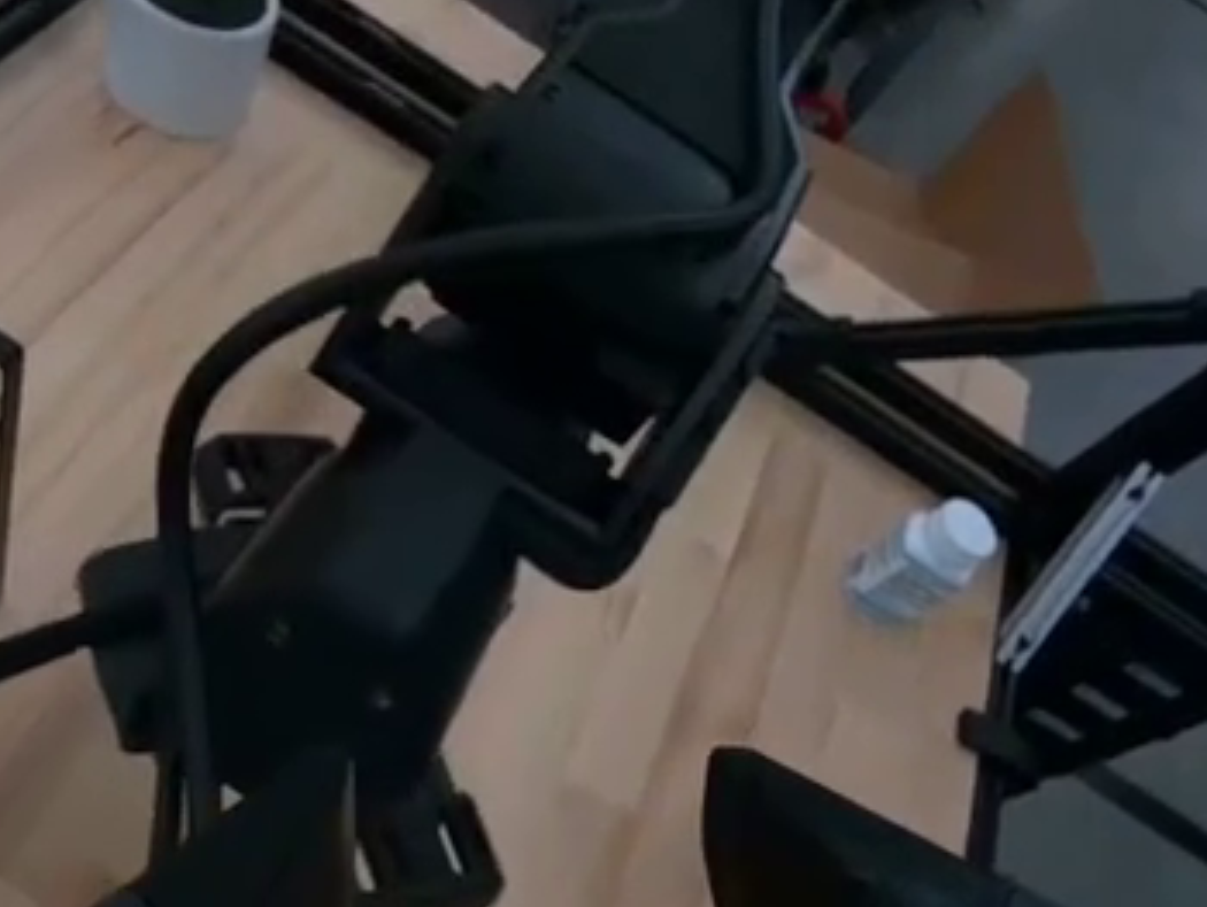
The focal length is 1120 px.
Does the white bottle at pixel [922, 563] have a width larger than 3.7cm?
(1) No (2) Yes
2
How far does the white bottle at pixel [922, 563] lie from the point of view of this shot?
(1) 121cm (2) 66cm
2
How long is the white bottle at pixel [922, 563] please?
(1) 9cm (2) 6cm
1
